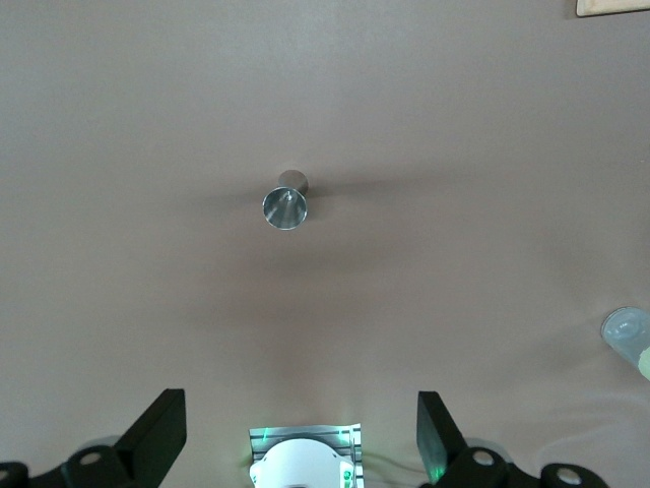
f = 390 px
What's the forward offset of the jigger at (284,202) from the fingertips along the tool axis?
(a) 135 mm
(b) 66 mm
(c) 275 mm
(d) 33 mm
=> (c)
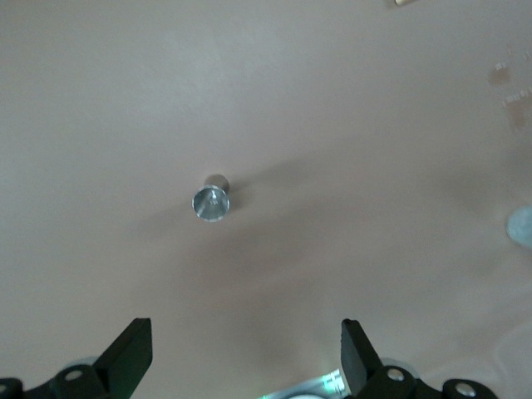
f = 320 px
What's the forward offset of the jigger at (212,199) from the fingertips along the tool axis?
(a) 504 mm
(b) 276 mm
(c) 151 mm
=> (b)
